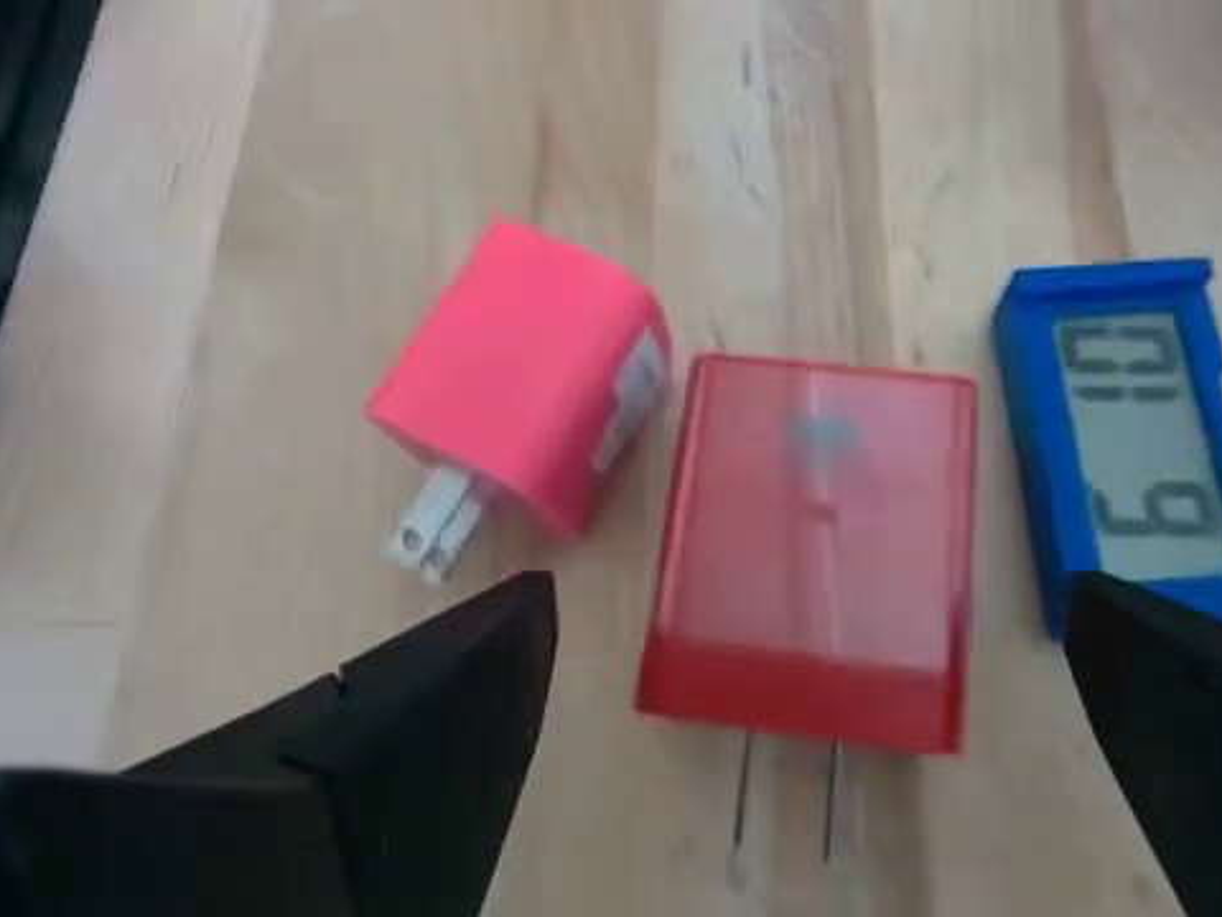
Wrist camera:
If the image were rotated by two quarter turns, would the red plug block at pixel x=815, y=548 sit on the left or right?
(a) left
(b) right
(a) left

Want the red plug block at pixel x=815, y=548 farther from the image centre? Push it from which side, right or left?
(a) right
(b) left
(b) left

